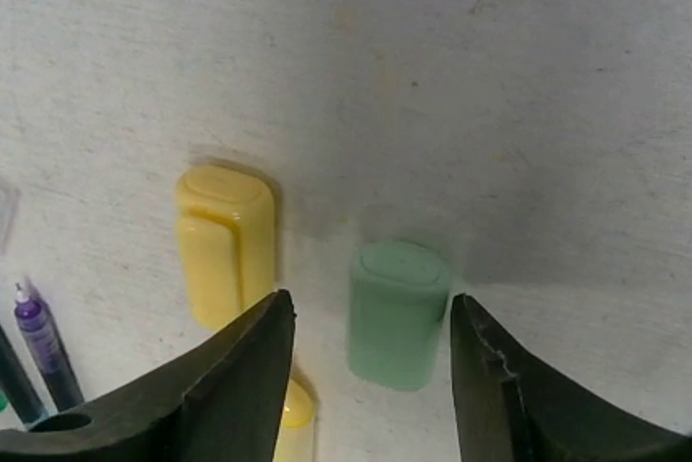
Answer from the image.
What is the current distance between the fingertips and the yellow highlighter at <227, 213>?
4.0 centimetres.
